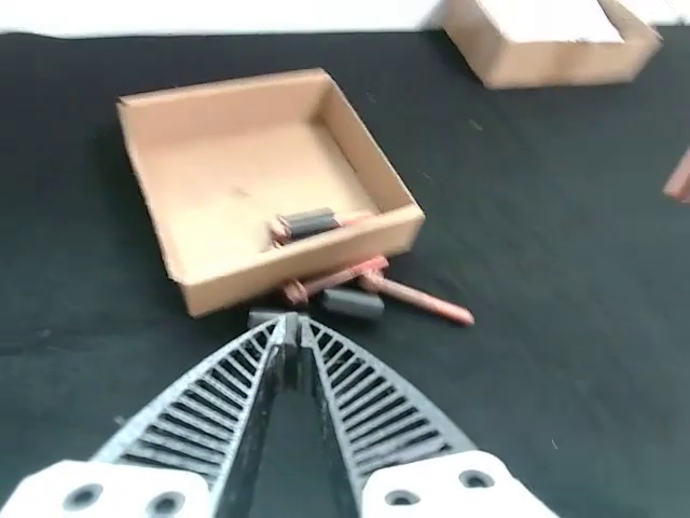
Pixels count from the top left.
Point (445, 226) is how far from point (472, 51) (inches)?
11

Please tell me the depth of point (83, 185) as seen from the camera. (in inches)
16

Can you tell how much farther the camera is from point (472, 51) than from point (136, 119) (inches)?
6

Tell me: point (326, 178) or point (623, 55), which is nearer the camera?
point (326, 178)

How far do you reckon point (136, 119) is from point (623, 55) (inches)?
20

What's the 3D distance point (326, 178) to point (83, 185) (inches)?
8

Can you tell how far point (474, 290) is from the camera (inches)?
13

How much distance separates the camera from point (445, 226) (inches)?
15

